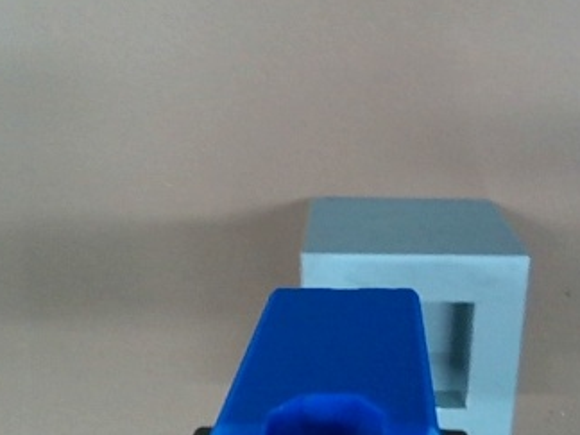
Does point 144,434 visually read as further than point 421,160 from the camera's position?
Yes

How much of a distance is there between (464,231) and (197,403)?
180mm

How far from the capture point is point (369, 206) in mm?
328

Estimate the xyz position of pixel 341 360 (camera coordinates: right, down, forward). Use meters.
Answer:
(0.012, 0.033, 0.158)

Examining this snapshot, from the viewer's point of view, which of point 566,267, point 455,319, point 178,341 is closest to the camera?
point 455,319

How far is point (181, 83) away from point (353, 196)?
0.318ft

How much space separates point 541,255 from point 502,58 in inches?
4.08

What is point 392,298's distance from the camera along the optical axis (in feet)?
0.634

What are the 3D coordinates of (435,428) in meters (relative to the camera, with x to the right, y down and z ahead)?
(0.029, 0.042, 0.133)

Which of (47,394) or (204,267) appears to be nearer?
(204,267)

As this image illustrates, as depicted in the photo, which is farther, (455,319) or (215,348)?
(215,348)

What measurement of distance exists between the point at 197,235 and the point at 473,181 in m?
0.140

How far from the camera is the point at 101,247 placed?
0.357 metres

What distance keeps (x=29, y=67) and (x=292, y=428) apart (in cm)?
25.0

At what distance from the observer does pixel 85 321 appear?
1.215 ft

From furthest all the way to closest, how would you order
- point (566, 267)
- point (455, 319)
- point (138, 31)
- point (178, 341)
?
point (178, 341) → point (566, 267) → point (138, 31) → point (455, 319)

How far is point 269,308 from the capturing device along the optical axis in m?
0.188

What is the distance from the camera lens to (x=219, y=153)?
0.339 metres

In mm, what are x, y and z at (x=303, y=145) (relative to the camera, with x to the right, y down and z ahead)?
(7, -34, 335)

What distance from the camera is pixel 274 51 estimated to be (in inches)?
12.67

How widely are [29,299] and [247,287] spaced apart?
0.110 m

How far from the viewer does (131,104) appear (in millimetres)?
334

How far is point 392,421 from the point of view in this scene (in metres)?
0.134
